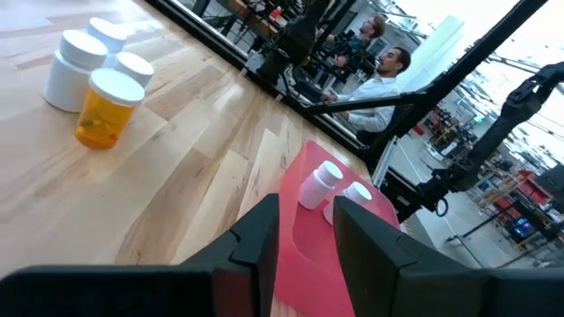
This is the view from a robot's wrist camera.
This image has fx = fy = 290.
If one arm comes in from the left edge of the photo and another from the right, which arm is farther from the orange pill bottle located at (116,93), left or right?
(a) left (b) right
b
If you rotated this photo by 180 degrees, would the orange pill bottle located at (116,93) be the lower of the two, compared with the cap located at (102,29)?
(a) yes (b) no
b
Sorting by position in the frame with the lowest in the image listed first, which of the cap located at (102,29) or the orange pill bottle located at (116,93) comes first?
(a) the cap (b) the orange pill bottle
b
